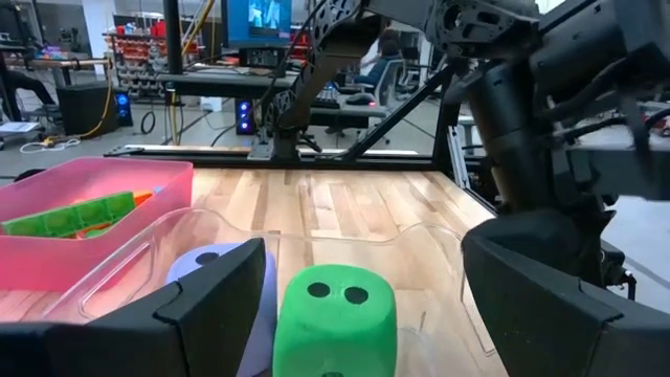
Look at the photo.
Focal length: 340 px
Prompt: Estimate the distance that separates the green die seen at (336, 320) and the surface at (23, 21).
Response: 522.7 cm.

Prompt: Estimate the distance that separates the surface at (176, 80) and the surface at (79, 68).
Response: 405.4 cm.

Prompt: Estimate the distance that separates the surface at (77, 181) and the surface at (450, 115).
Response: 73.3 cm.

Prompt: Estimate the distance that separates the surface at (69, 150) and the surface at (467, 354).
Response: 436.2 cm.

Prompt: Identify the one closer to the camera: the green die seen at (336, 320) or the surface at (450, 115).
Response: The green die seen at (336, 320).

